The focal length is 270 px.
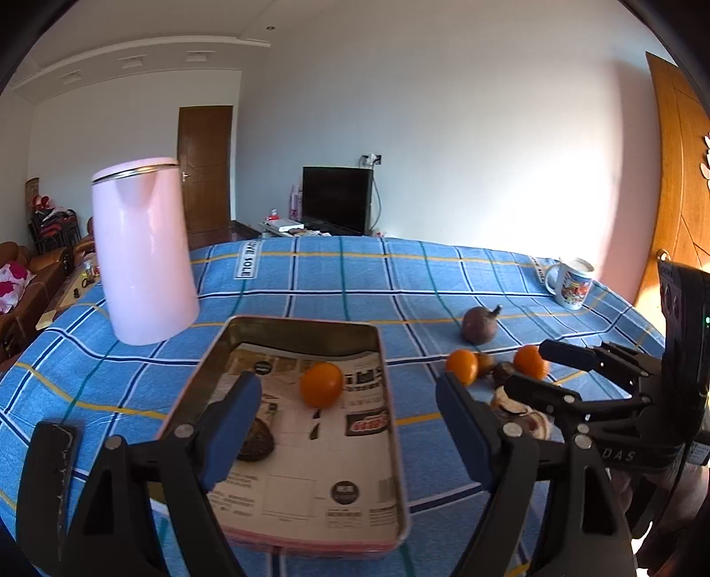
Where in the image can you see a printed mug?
[571,283]

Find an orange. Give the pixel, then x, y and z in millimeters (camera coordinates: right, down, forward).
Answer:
(321, 385), at (-21, 65, 211)

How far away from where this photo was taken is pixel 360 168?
1.573 meters

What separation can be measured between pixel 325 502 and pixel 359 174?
5.714ft

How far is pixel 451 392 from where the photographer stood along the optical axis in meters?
0.096

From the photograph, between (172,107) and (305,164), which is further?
(172,107)

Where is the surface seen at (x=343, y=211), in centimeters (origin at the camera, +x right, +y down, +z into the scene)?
(-2.7, -64.0, 180.7)

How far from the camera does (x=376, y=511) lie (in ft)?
0.452

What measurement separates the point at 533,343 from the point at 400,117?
1.644 metres

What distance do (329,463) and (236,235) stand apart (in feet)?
13.404

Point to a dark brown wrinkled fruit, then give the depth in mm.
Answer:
(255, 437), 165 mm

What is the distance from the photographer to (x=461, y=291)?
17.70 inches

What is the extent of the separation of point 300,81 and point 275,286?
8.924 ft

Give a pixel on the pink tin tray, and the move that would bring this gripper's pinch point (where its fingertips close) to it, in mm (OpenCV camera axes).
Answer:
[392, 448], offset (29, 58, 25)

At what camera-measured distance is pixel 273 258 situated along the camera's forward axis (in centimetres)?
43.4

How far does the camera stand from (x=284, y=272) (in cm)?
42.2

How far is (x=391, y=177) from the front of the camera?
162.4cm

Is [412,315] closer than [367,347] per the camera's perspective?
No

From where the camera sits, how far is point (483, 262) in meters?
0.499

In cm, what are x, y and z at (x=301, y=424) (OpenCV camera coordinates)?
(-3.7, 9.8, 20.3)

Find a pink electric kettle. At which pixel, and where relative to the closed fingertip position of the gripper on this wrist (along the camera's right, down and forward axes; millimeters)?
[141,252], offset (-227, -91, 102)

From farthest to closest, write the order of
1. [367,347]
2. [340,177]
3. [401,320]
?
[340,177], [401,320], [367,347]
